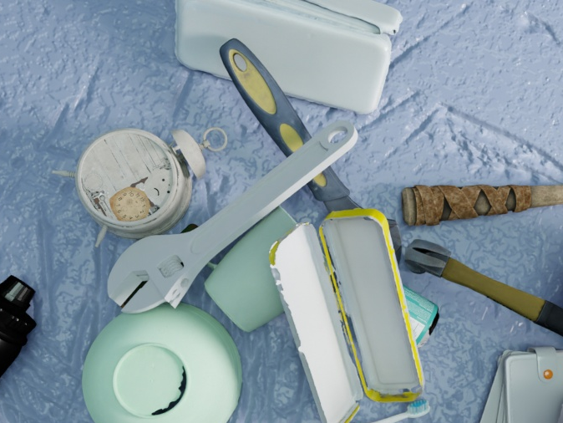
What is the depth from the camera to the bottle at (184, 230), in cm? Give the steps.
Edge pixels: (196, 223), (119, 306)
True span across the view ≈ 10.9 cm
Span in pixels = √((196 - 119)² + (306 - 223)²) = 113 px
Focal length ≈ 770 px
Distance from the camera = focal length × true span / span in pixels = 770 × 10.9 / 113 = 74.3 cm
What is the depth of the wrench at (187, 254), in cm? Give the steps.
Edge pixels: (125, 313), (339, 121)
True span across the view ≈ 26.8 cm
Span in pixels = √((339 - 125)² + (313 - 121)²) = 288 px
Distance from the camera = focal length × true span / span in pixels = 770 × 26.8 / 288 = 71.7 cm
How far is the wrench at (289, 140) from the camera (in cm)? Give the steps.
Edge pixels: (220, 47), (399, 258)
True span across the view ≈ 26.9 cm
Span in pixels = √((399 - 220)² + (258 - 47)²) = 277 px
Distance from the camera = focal length × true span / span in pixels = 770 × 26.9 / 277 = 74.8 cm
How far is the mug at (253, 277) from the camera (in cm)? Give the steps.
Edge pixels: (298, 224), (217, 305)
True span across the view ≈ 11.0 cm
Span in pixels = √((298 - 217)² + (305 - 224)²) = 115 px
Distance from the camera = focal length × true span / span in pixels = 770 × 11.0 / 115 = 73.7 cm
